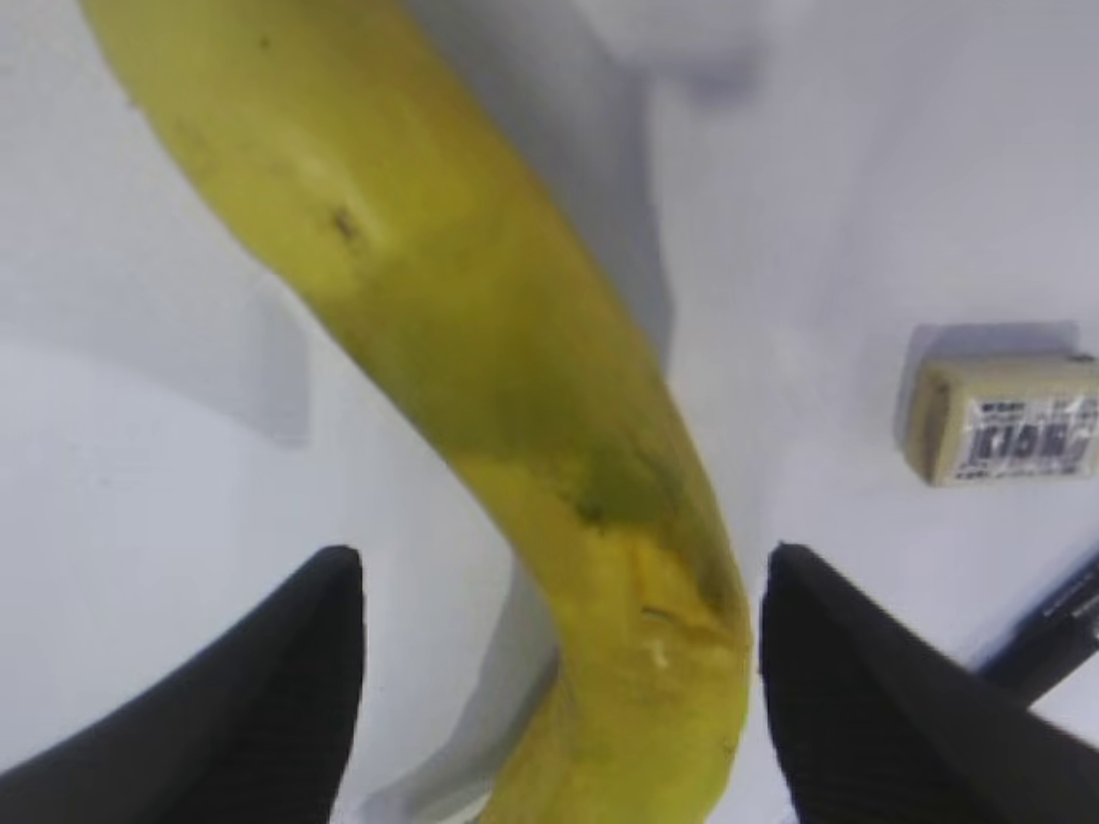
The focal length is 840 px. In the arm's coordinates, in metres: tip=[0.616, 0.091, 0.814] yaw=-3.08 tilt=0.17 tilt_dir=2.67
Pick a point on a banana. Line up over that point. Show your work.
Banana: pixel (315, 119)
Where the gripper would land: (567, 605)
Offset right in the image: about -0.028 m
Offset up in the image: about 0.067 m
Image right, in the arm's axes = (cos(yaw), sin(yaw)) = (cos(-3.08), sin(-3.08)) = (-0.998, -0.062)
Image up, in the arm's axes = (-sin(yaw), cos(yaw)) = (0.062, -0.998)
Move = offset right * image right + offset up * image up = -0.028 * (-0.998, -0.062) + 0.067 * (0.062, -0.998) = (0.032, -0.065) m
New position = tip + move = (0.616, 0.091) + (0.032, -0.065) = (0.648, 0.026) m
Distance to move = sqrt(0.032^2 + (-0.065)^2) = 0.072 m
Lined up already (within 0.02 m)? 0.072 >= 0.02, so no
